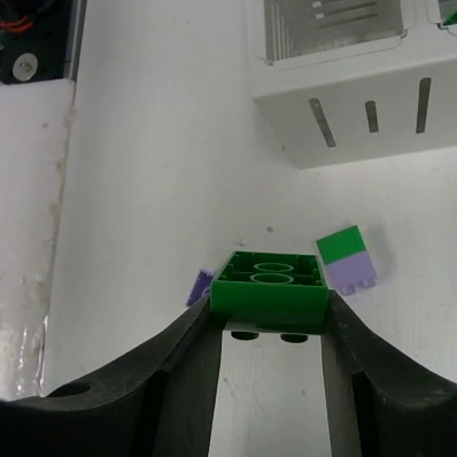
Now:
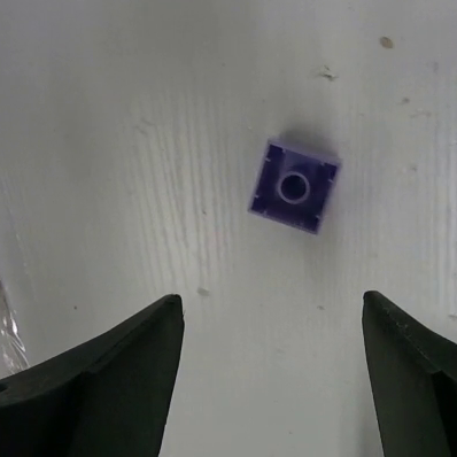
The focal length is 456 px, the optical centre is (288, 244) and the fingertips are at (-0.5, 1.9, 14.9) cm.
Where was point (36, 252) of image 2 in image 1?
[70, 329]
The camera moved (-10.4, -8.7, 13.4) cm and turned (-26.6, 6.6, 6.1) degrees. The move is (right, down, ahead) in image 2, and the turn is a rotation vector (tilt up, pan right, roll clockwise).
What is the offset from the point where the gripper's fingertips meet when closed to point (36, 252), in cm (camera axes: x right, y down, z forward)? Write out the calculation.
Same point in image 1: (70, 329)
Lens distortion: small
Corrected for the turn = (70, 329) rotated by (26.6, -6.6, -6.1) degrees = (-3, 140)
Parallax in y = 140 - 252 = -112 px
Pixels from centre = 140 - 244 = -104 px
Depth = (focal length × move down - pixels from centre × move ahead) / parallax = (456 × (-8.7) - (-104) × 13.4) / (-112) = (-3967.2 - (-1393.6)) / (-112) = -2573.6 / (-112) = 23.0 cm
Right of the camera ≈ -12.9 cm
Down from the camera ≈ 0.4 cm
Offset = (right, down, depth) - fingertips = (-12.9, 0.4, 23.0) - (-0.5, 1.9, 14.9) = (-12.4, -1.5, 8.1) cm
If I closed now, would that point be between the fingertips? no
